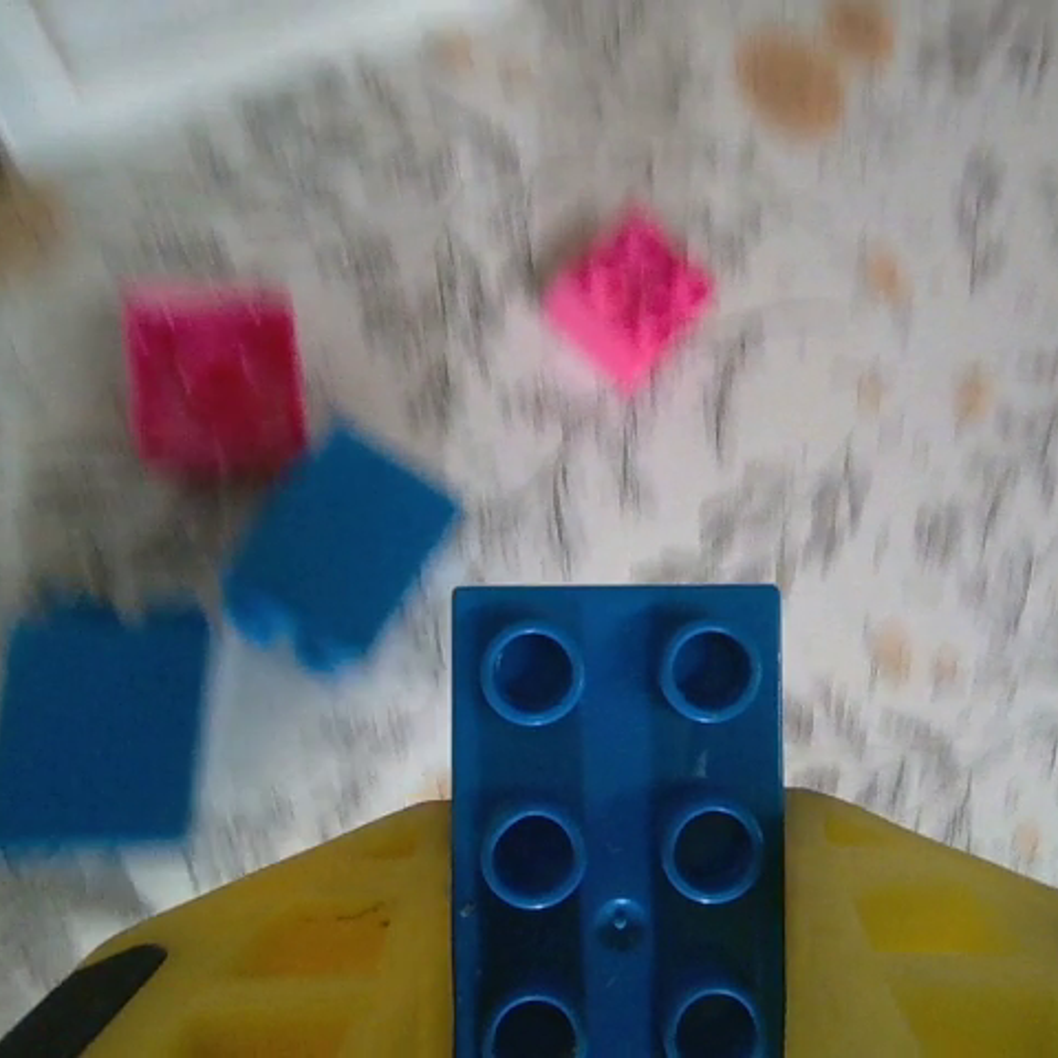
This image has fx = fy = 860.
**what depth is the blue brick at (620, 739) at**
around 78 mm

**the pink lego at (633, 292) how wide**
around 33 mm

